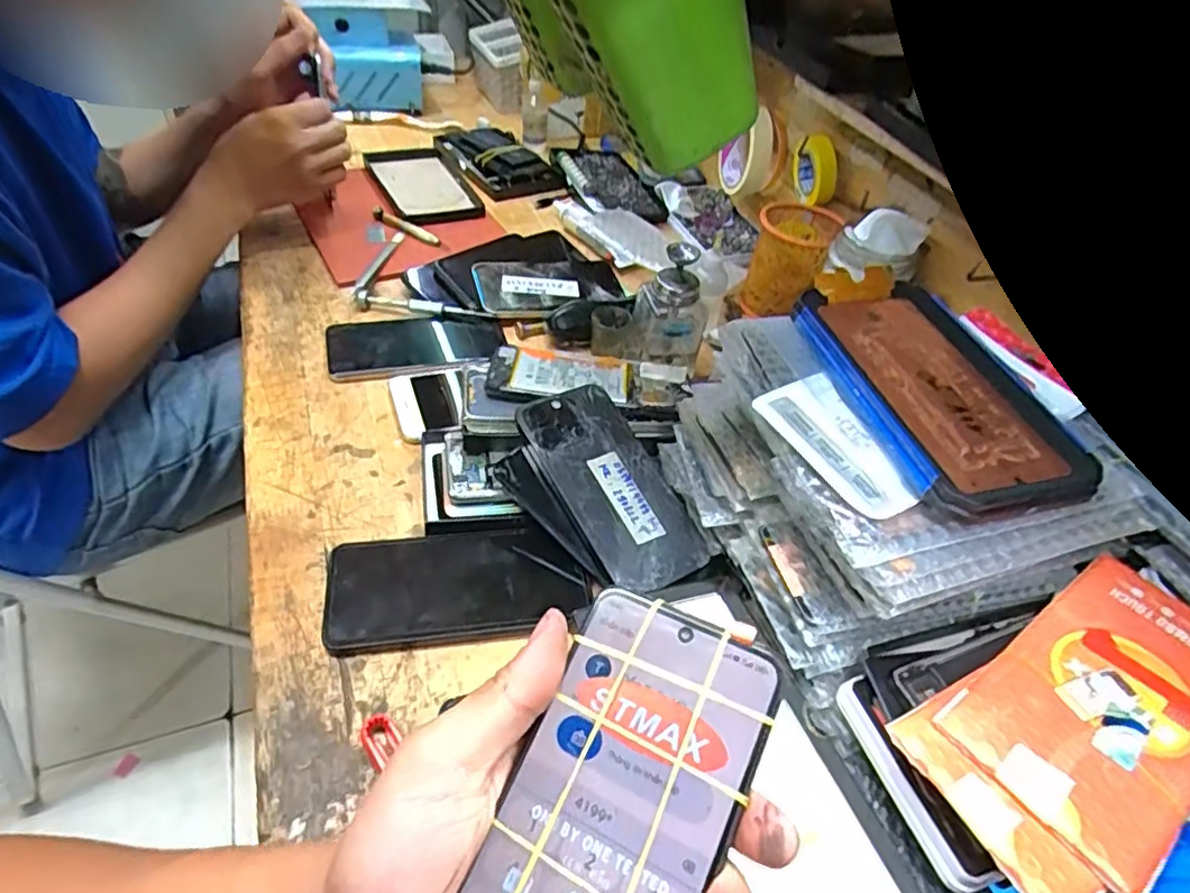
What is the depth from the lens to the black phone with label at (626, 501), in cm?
45.8
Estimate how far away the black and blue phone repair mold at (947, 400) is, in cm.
37.5
